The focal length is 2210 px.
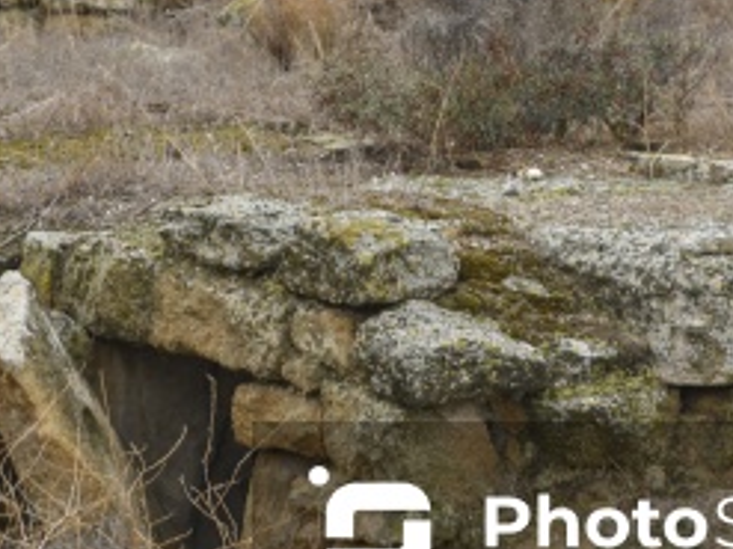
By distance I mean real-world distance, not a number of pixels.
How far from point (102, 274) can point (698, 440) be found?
1696 millimetres

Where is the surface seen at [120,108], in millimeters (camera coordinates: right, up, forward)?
(-872, 590, 7817)

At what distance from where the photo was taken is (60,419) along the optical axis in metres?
5.49

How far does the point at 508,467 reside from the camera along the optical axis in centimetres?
568

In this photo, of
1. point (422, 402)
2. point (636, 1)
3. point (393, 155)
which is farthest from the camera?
point (636, 1)

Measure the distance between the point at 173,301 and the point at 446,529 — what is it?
1.01 m

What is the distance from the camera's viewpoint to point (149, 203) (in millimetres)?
6482

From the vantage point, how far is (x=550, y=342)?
5.63 metres

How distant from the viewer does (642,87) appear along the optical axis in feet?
24.0

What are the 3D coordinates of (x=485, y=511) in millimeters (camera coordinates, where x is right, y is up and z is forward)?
(298, -599, 5617)

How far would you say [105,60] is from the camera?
8.93 m

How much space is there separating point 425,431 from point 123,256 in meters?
1.06

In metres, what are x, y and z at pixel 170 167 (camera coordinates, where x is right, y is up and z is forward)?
(-0.60, 0.33, 6.76)

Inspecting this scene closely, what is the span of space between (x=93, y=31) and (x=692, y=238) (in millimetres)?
4853

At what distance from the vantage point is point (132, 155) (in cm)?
698

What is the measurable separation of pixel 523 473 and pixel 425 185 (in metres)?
1.25

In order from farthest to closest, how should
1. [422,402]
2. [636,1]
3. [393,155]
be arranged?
1. [636,1]
2. [393,155]
3. [422,402]

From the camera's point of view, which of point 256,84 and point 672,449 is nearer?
point 672,449

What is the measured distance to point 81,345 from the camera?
6090 millimetres

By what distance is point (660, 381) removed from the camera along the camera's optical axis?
5624 mm

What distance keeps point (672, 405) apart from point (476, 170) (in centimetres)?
153

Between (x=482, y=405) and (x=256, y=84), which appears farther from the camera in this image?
(x=256, y=84)

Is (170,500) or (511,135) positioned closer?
(170,500)
